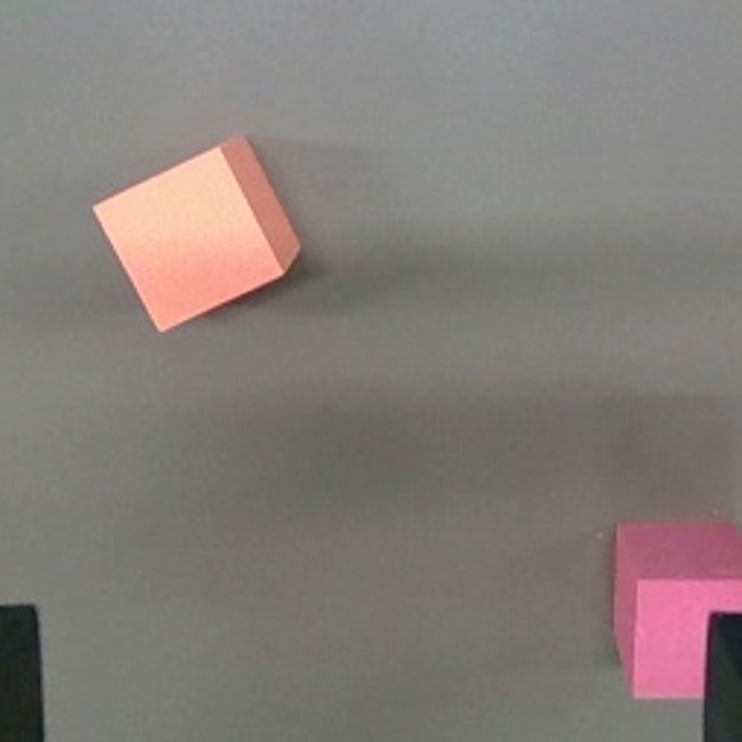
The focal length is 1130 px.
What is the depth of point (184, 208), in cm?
46.1
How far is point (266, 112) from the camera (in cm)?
51.7
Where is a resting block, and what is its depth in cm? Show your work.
Location: (682, 574)
Endpoints: (691, 522), (691, 696)
Span in the image = 696 − 522 = 174 px
Real span ≈ 7.9 cm
Depth = focal length × real span / span in the image = 1130 × 7.9 / 174 = 51.3 cm
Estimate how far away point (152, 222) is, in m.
0.46
